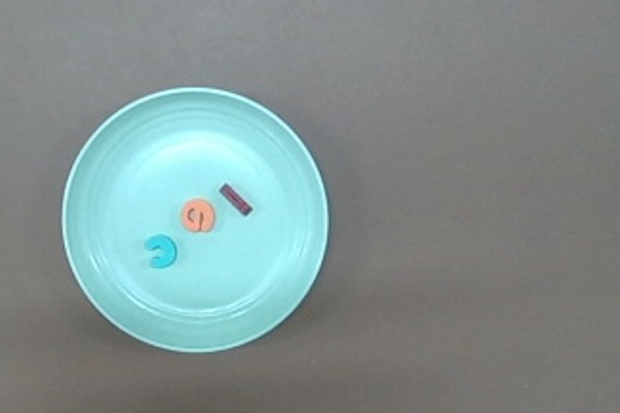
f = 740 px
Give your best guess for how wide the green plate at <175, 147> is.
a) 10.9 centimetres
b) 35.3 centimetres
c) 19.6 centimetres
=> c)
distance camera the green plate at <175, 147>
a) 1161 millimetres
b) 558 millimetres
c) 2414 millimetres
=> b)
